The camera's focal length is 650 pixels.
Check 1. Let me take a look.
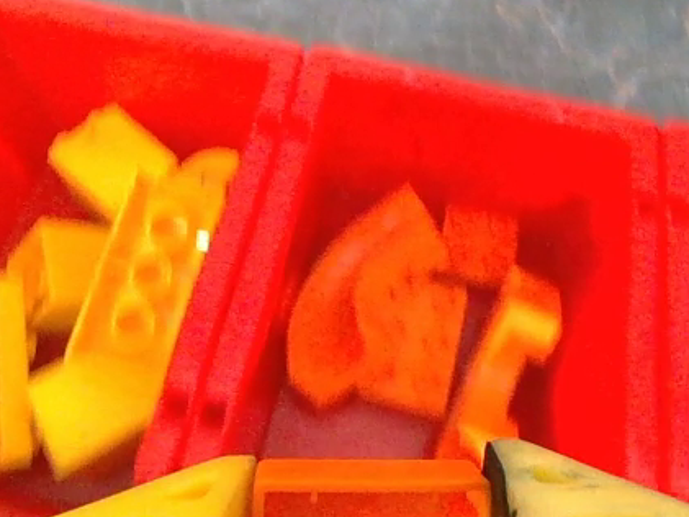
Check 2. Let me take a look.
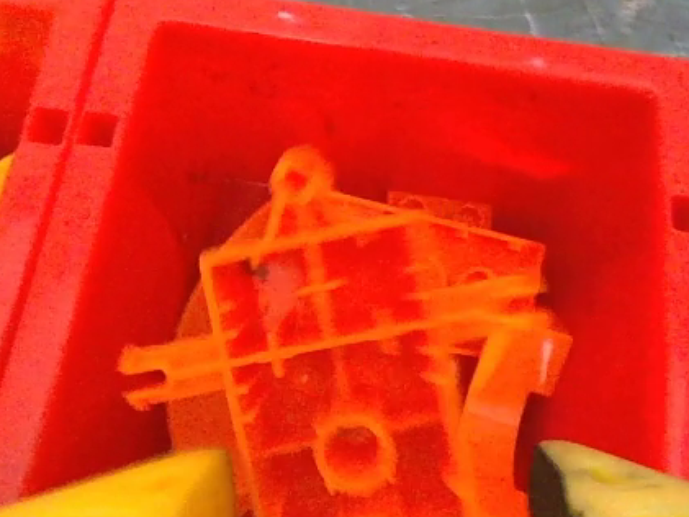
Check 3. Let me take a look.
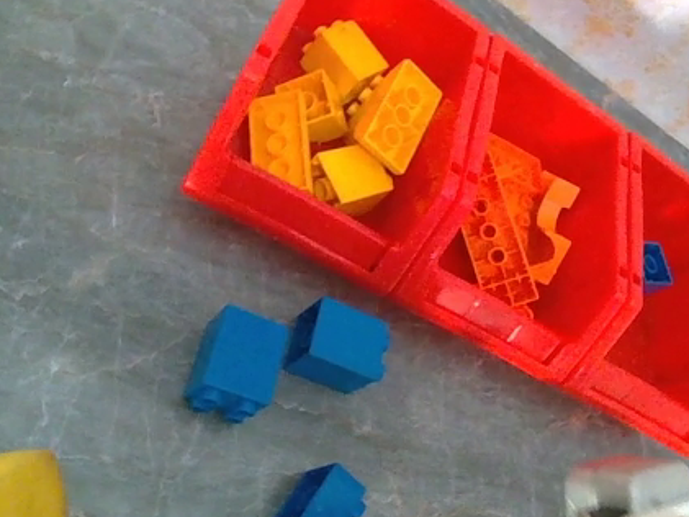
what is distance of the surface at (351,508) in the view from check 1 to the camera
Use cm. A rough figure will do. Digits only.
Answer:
8
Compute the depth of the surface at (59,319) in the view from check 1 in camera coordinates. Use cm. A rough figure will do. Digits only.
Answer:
23
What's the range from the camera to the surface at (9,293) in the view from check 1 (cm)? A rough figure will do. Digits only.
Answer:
23
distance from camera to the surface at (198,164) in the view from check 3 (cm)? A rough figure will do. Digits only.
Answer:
31
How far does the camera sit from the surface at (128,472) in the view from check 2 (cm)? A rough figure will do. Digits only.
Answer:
9
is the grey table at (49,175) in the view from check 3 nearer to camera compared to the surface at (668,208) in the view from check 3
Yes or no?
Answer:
yes
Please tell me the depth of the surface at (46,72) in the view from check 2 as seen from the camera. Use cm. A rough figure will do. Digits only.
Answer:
12
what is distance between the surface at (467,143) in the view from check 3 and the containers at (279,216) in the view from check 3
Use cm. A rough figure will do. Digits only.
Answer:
11
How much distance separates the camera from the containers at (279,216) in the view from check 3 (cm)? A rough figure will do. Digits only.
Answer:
32
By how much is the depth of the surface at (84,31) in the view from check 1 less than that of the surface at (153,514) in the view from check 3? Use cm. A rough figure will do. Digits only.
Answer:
6
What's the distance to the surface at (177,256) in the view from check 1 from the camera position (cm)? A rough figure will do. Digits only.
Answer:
21
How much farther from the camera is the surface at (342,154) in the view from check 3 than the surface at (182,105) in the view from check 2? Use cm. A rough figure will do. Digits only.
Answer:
21
